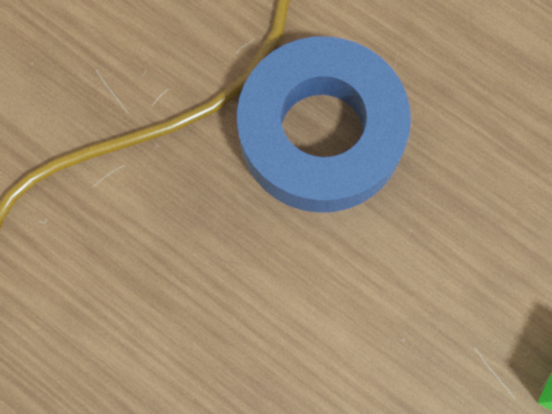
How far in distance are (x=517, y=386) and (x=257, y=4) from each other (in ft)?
0.592

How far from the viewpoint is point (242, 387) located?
313 millimetres

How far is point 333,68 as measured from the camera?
323mm

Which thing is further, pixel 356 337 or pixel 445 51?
pixel 445 51

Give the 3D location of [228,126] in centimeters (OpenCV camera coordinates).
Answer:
(-1.9, -3.2, 33.8)

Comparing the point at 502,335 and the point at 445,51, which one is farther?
the point at 445,51

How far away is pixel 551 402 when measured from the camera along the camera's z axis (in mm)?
295

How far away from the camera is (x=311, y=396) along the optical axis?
0.312 meters

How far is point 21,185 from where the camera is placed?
0.327 meters

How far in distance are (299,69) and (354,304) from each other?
0.090 metres

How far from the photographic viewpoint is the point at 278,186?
12.28 inches

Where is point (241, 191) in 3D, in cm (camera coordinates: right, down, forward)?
(-1.3, -0.6, 33.1)

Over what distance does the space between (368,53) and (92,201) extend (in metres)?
0.120

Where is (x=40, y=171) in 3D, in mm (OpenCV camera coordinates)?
(-90, -14, 329)

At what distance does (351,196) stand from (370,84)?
44 millimetres

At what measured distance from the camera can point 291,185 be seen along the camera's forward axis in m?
0.312

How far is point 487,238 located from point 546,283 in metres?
0.027

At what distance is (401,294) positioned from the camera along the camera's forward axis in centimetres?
32.1

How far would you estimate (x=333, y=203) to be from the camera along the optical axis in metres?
0.316

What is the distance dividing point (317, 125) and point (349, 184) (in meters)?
0.037
